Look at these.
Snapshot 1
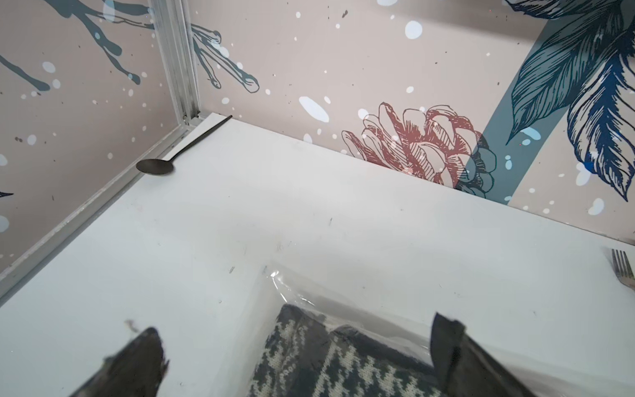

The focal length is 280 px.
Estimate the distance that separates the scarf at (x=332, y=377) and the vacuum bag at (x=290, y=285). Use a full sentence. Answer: A straight line from the scarf at (x=332, y=377) to the vacuum bag at (x=290, y=285) would be 11.2 cm long.
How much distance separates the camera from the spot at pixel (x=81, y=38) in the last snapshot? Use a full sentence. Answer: The camera sees the spot at pixel (x=81, y=38) in the last snapshot at a depth of 34.8 cm.
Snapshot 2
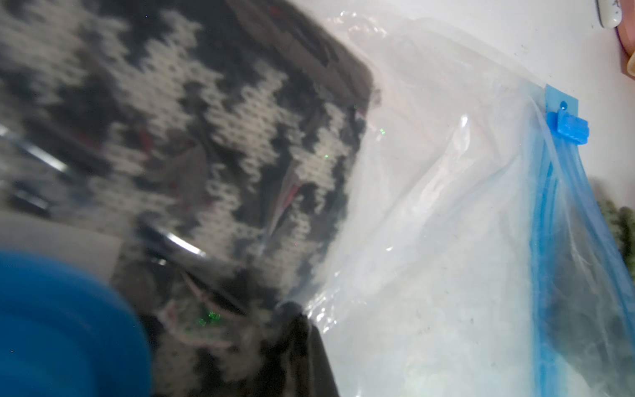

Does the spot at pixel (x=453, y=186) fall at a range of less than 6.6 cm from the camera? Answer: Nope.
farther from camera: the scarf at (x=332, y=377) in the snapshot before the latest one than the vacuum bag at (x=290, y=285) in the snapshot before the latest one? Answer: Nope.
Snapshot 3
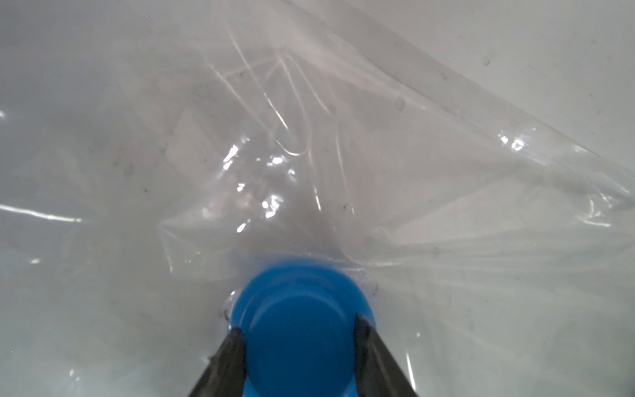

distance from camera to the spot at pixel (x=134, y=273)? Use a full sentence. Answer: The camera sees the spot at pixel (x=134, y=273) at a depth of 9.7 cm.
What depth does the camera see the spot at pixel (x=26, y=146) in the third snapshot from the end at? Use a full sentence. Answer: The spot at pixel (x=26, y=146) in the third snapshot from the end appears at a camera distance of 32.9 cm.
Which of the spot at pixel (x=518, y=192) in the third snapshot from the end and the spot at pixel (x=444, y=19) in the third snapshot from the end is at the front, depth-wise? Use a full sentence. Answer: Comparing the spot at pixel (x=518, y=192) in the third snapshot from the end and the spot at pixel (x=444, y=19) in the third snapshot from the end, the smaller distance from the camera belongs to the spot at pixel (x=444, y=19) in the third snapshot from the end.
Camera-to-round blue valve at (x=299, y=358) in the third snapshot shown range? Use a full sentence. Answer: Measured from the camera, the round blue valve at (x=299, y=358) in the third snapshot shown is 9.0 cm away.
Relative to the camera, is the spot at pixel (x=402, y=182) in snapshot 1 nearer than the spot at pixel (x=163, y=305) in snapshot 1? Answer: Nope.
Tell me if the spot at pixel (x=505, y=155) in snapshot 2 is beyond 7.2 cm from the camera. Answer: Yep.
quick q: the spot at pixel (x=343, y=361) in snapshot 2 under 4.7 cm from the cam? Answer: Nope.
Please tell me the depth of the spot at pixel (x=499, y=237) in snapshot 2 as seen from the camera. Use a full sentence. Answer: The distance between the camera and the spot at pixel (x=499, y=237) in snapshot 2 comes out to 15.9 cm.
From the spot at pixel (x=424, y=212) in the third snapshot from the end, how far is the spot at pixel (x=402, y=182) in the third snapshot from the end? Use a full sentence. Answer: From the spot at pixel (x=424, y=212) in the third snapshot from the end to the spot at pixel (x=402, y=182) in the third snapshot from the end it is 6.2 cm.
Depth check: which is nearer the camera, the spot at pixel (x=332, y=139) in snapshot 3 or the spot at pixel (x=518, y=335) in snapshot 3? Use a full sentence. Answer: Comparing how far the spot at pixel (x=332, y=139) in snapshot 3 and the spot at pixel (x=518, y=335) in snapshot 3 are from the camera, the nearer is the spot at pixel (x=332, y=139) in snapshot 3.
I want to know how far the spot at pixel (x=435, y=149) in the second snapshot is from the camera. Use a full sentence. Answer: The picture puts the spot at pixel (x=435, y=149) in the second snapshot at a depth of 13.6 cm.
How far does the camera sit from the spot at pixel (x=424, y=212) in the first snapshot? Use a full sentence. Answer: The picture puts the spot at pixel (x=424, y=212) in the first snapshot at a depth of 45.1 cm.
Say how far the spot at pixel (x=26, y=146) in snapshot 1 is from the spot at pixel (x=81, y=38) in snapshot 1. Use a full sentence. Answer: In the real scene, the spot at pixel (x=26, y=146) in snapshot 1 and the spot at pixel (x=81, y=38) in snapshot 1 are separated by 15.1 cm, point to point.
